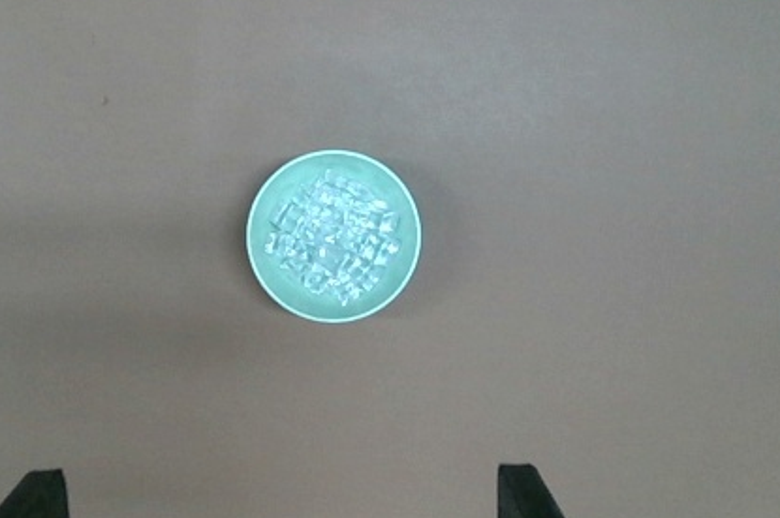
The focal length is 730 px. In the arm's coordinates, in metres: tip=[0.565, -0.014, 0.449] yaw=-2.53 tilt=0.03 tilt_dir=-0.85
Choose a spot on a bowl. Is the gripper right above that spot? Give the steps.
Bowl: pixel (269, 254)
Where the gripper would land: (315, 242)
Error right in the picture: about -0.037 m
Error up in the picture: about -0.009 m
Picture right, in the arm's axes = (cos(yaw), sin(yaw)) = (cos(-2.53), sin(-2.53)) = (-0.819, -0.574)
Picture up, in the arm's axes = (-sin(yaw), cos(yaw)) = (0.574, -0.819)
Move = error right * picture right + error up * picture up = -0.037 * (-0.819, -0.574) + (-0.009) * (0.574, -0.819) = (0.025, 0.029) m
Goal = tip + move = (0.565, -0.014) + (0.025, 0.029) = (0.590, 0.015) m
Distance to move = sqrt(0.025^2 + 0.029^2) = 0.038 m
Lined up (within 0.02 m)? 0.038 >= 0.02, so no
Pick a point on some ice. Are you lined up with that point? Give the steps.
Ice: pixel (337, 229)
Where the gripper would land: (315, 242)
Error right in the picture: about 0.018 m
Error up in the picture: about 0.010 m
Picture right, in the arm's axes = (cos(yaw), sin(yaw)) = (cos(-2.53), sin(-2.53)) = (-0.819, -0.574)
Picture up, in the arm's axes = (-sin(yaw), cos(yaw)) = (0.574, -0.819)
Move = error right * picture right + error up * picture up = 0.018 * (-0.819, -0.574) + 0.010 * (0.574, -0.819) = (-0.009, -0.019) m
Goal = tip + move = (0.565, -0.014) + (-0.009, -0.019) = (0.556, -0.033) m
Distance to move = sqrt((-0.009)^2 + (-0.019)^2) = 0.021 m
Lined up (within 0.02 m)? 0.021 >= 0.02, so no
